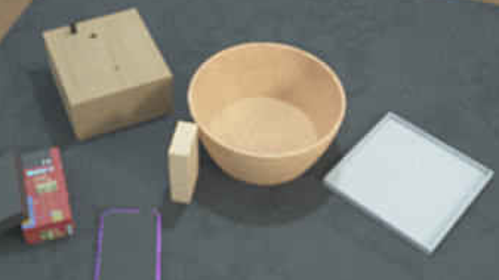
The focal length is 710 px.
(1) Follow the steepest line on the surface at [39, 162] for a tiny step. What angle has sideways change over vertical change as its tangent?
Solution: Approx. 90 deg.
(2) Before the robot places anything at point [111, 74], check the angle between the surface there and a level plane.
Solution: Approx. 1 deg.
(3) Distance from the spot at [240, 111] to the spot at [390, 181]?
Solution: Approx. 23 cm.
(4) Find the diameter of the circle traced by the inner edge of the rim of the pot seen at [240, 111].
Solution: Approx. 20 cm.
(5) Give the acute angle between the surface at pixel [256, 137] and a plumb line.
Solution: Approx. 90 deg.
